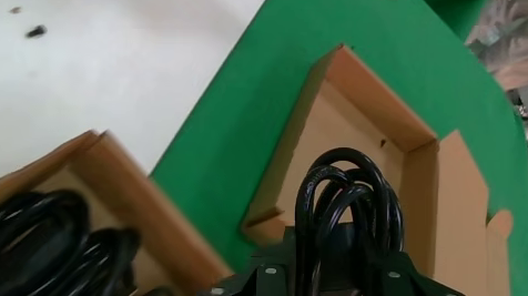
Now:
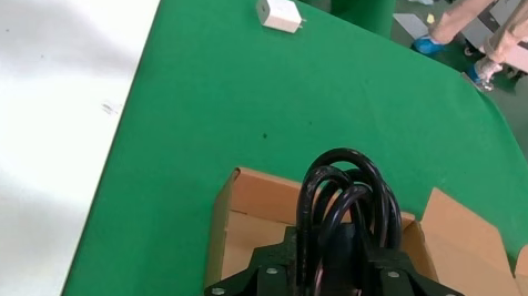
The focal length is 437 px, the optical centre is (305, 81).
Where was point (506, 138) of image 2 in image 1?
[521, 151]
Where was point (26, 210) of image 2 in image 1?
[216, 7]
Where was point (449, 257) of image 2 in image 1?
[451, 170]
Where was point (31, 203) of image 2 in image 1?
[220, 5]
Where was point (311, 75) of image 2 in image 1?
[394, 30]
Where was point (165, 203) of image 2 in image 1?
[286, 48]
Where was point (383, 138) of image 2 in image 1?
[429, 95]
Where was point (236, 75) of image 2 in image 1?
[346, 2]
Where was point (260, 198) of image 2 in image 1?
[345, 71]
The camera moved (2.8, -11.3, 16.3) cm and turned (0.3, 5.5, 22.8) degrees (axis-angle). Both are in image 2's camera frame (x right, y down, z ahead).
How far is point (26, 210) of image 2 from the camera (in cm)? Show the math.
Same point in image 1: (216, 7)
Lens distortion: small
With the camera's turn undone = (216, 7) rotated by (-0.3, -5.5, -22.8) degrees = (150, 57)
Parallax in y = 57 − 210 = -153 px
Pixels from centre = 57 − 81 = -24 px
Depth = (focal length × move down − pixels from centre × move ahead) ÷ parallax = (437 × (-11.3) − (-24) × 16.3) ÷ (-153) = (-4938.1 − (-391.2)) ÷ (-153) = -4546.9 ÷ (-153) = 29.7 cm
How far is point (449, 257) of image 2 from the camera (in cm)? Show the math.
Same point in image 1: (451, 170)
Lens distortion: small
With the camera's turn undone = (451, 170) rotated by (-0.3, -5.5, -22.8) degrees = (429, 116)
Parallax in y = 116 − 257 = -141 px
Pixels from centre = 116 − 81 = 35 px
Depth = (focal length × move down − pixels from centre × move ahead) ÷ parallax = (437 × (-11.3) − 35 × 16.3) ÷ (-141) = (-4938.1 − 570.5) ÷ (-141) = -5508.6 ÷ (-141) = 39.1 cm
